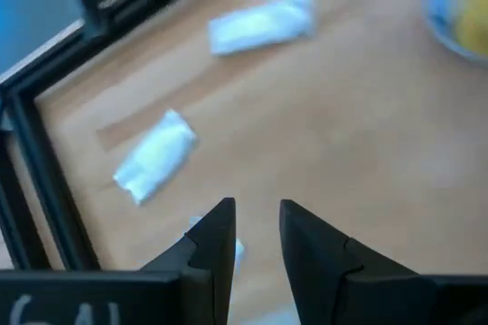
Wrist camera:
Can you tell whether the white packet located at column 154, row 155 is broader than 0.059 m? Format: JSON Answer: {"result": false}
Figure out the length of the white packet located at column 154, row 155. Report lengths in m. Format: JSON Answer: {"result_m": 0.087}
